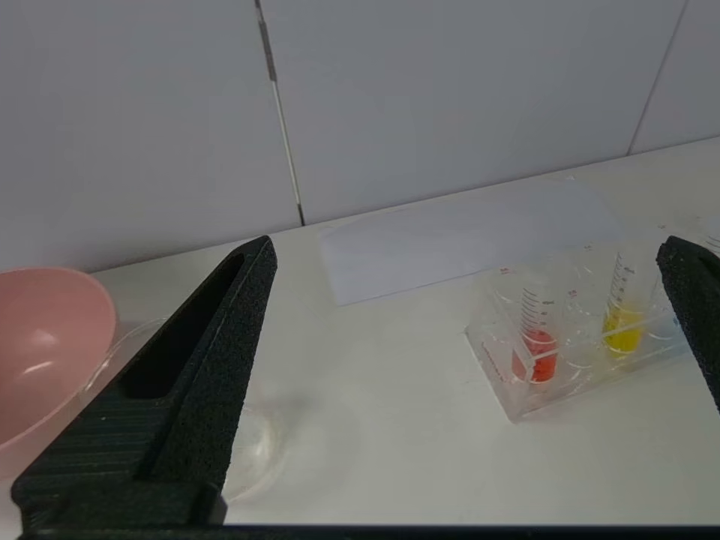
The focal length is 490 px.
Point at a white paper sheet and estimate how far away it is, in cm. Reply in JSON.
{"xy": [407, 248], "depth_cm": 47.3}
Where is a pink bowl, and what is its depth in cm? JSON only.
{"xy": [34, 313], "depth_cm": 36.0}
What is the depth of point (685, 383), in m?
0.38
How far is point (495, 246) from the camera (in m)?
0.48
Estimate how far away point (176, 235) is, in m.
0.45
